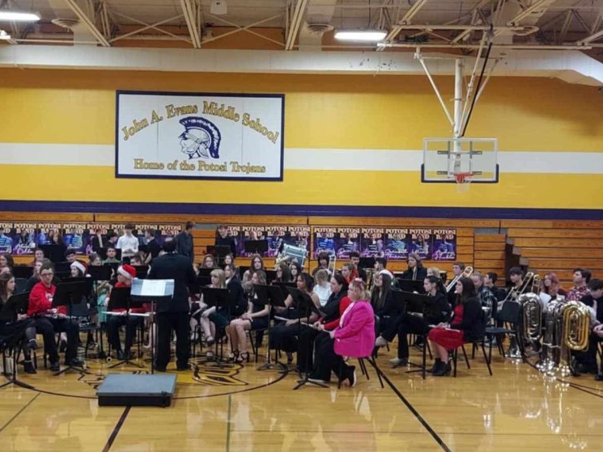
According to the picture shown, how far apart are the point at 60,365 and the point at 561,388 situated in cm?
686

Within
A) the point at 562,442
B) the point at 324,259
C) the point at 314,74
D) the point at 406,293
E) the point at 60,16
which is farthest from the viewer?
the point at 314,74

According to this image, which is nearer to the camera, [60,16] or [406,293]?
[406,293]

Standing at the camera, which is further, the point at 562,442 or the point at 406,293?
the point at 406,293

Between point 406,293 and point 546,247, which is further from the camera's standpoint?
point 546,247

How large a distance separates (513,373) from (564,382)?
0.73 metres

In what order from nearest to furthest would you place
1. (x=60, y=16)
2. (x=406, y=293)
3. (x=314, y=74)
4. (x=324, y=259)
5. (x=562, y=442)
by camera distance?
(x=562, y=442) < (x=406, y=293) < (x=324, y=259) < (x=60, y=16) < (x=314, y=74)

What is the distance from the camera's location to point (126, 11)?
1790 centimetres

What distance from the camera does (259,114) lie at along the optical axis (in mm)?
19605

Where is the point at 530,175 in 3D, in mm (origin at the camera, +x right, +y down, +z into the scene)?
(6258, -1380, 20505)

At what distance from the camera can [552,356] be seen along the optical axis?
11208 mm

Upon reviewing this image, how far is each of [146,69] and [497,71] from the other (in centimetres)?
883

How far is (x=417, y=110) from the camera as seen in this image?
66.0 ft

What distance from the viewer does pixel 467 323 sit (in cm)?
1028

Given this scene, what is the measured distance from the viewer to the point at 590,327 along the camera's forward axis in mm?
10505

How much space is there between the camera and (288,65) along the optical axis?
18.6 metres

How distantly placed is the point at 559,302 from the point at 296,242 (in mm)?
9315

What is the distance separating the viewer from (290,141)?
19.7 metres

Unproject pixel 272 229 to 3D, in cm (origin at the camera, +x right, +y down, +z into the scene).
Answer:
(-79, 9, 1934)

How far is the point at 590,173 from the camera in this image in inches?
817

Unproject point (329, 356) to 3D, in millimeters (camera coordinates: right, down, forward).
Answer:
(352, 1704, 9508)

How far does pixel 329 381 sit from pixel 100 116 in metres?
12.2

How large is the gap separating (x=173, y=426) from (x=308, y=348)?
2.88m
